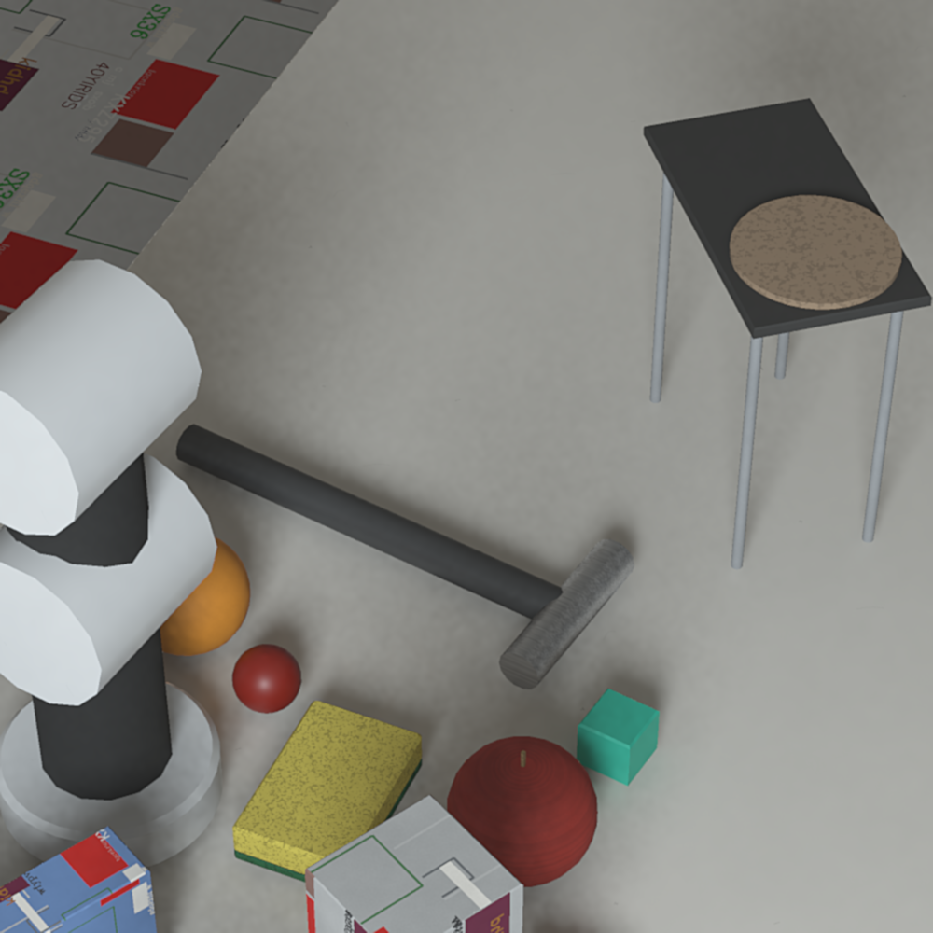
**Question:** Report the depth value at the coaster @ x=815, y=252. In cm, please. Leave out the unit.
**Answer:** 170

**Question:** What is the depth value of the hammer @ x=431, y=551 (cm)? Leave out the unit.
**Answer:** 179

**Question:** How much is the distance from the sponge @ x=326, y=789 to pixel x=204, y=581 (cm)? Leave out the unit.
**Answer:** 15

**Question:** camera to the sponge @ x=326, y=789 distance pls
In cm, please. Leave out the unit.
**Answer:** 165

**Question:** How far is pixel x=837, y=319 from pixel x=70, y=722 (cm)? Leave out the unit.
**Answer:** 47

